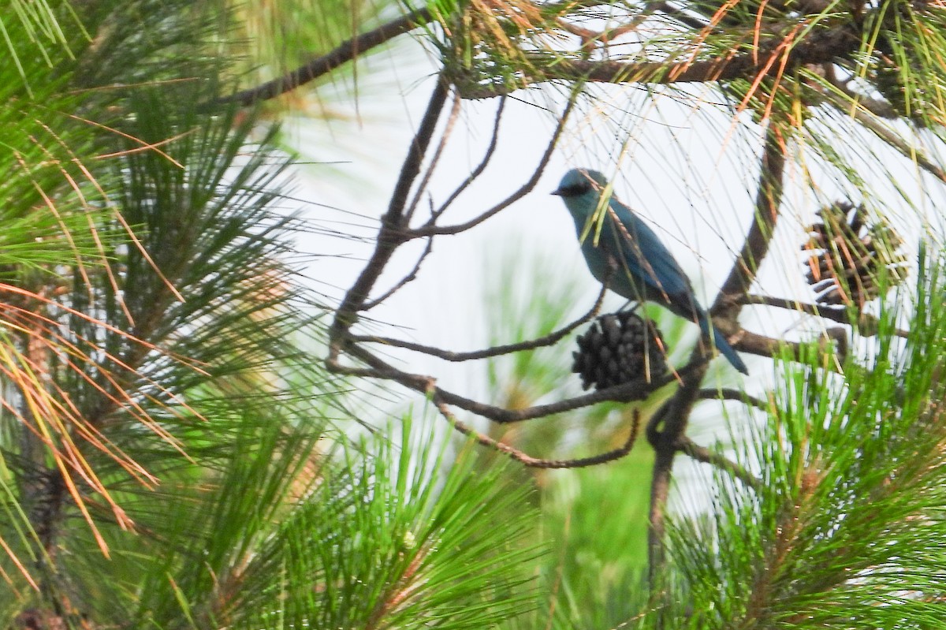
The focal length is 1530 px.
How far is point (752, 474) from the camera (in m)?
0.752
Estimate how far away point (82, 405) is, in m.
0.827
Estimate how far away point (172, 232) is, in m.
0.815
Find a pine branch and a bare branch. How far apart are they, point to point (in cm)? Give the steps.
Pine branch: pixel (327, 61), depth ~ 100.6 cm
Bare branch: pixel (501, 412), depth ~ 96.0 cm
Gap in the image plane ~ 25.4 cm
Depth gap = 100.6 - 96.0 = 4.6 cm
Distance = sqrt(gap in the image plane**2 + depth gap**2) = sqrt(25.4**2 + 4.6**2) = 25.8 cm
